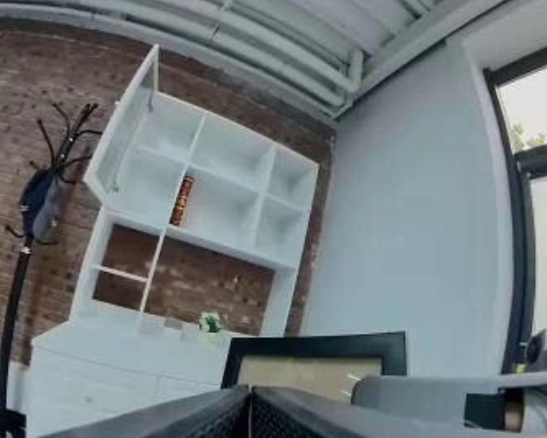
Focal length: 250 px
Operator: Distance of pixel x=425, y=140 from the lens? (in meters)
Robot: Looks like 1.411 meters.
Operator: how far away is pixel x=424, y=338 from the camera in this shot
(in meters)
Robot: 0.976 meters, roughly.
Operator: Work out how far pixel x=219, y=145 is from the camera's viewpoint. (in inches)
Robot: Estimated at 60.0 inches.
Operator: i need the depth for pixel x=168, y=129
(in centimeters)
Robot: 139.9 centimeters from the camera.
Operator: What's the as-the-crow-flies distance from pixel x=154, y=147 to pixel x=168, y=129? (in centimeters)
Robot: About 15.1 centimeters apart.
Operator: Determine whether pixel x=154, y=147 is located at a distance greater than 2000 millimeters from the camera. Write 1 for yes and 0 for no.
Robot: 0
